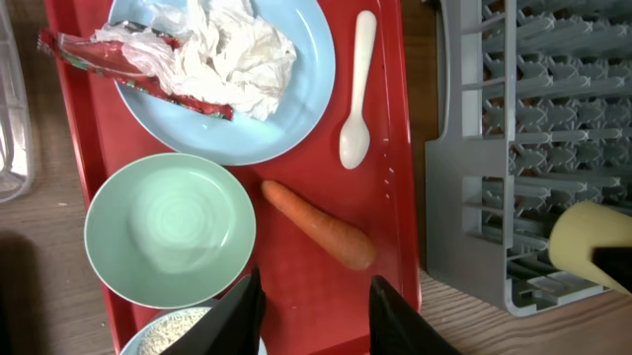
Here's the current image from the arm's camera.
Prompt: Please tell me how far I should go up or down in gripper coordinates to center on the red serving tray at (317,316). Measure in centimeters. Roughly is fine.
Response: down: 20 centimeters

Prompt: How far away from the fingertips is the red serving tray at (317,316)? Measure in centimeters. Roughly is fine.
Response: 26 centimeters

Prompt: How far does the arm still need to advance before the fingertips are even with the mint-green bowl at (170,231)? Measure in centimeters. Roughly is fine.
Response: 16 centimeters

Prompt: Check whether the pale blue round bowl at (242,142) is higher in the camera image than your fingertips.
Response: yes

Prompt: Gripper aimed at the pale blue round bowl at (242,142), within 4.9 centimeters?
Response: no

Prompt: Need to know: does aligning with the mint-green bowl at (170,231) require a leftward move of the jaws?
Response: yes

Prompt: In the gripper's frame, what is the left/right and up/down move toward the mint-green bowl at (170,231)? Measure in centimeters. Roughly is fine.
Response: left: 13 centimeters, then down: 9 centimeters

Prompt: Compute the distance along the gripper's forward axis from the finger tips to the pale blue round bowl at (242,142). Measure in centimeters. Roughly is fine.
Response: 20 centimeters

